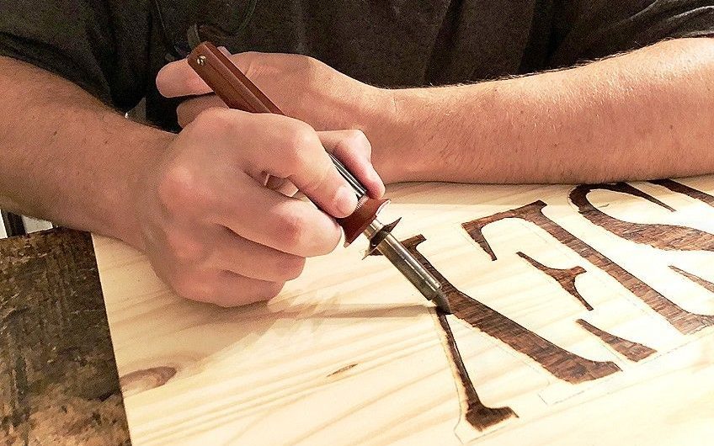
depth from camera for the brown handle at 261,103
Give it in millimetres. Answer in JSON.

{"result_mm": 452}

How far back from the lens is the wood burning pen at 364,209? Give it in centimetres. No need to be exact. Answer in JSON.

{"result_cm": 44}

